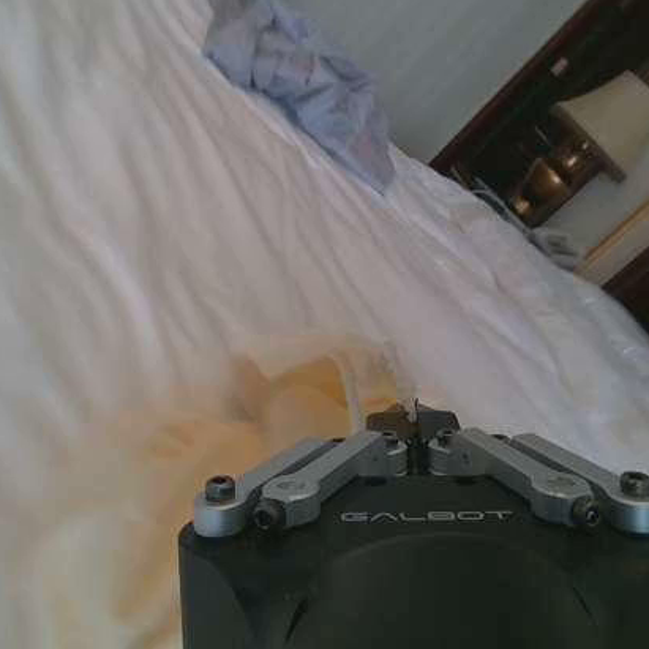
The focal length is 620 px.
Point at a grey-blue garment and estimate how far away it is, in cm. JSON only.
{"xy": [267, 49], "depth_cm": 94.2}
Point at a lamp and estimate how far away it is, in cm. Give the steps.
Position in the image: (621, 112)
Opposite edges: (587, 143), (648, 88)
Apparent size = √((648 − 587)² + (143 − 88)²) = 82 px
Physical size ≈ 32.2 cm
Depth = focal length × physical size ÷ apparent size = 620 × 32.2 ÷ 82 = 243.5 cm
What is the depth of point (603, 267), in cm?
251.2
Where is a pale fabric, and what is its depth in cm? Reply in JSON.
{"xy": [98, 223], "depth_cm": 40.3}
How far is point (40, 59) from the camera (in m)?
0.496
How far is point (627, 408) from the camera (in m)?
1.034
